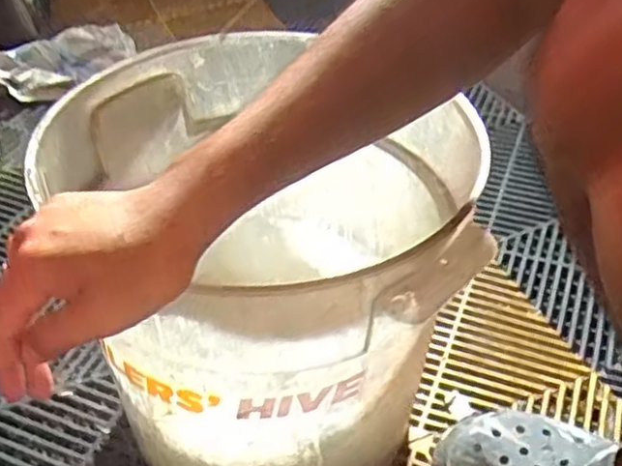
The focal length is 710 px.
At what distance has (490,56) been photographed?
409 millimetres

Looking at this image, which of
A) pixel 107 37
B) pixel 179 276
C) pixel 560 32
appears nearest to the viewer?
pixel 560 32

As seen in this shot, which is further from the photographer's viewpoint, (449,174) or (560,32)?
(449,174)

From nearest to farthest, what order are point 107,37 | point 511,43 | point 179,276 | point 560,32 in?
point 560,32
point 179,276
point 511,43
point 107,37

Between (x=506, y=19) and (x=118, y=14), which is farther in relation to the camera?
(x=118, y=14)

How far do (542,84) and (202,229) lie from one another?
0.589ft

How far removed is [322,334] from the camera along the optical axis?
1.344ft

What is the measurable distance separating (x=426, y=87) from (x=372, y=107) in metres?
0.035

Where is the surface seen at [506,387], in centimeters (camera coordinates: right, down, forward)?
(18.9, 15.0, 69.1)

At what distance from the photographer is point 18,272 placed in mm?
342

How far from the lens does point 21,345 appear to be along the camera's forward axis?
1.232ft

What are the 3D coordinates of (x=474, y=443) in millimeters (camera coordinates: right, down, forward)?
(134, 172, 582)

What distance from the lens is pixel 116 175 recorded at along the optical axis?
0.586m

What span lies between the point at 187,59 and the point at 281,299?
29.0cm

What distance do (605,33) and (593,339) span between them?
0.495 m

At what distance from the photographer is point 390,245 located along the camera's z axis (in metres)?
0.658

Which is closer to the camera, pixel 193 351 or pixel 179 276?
pixel 179 276

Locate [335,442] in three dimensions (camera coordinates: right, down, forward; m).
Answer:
(0.017, 0.152, 0.512)

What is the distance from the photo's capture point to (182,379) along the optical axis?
0.452 m

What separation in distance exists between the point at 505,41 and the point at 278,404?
262mm

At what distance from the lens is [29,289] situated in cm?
34.5

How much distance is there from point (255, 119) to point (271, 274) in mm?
324

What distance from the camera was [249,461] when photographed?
51.2 centimetres
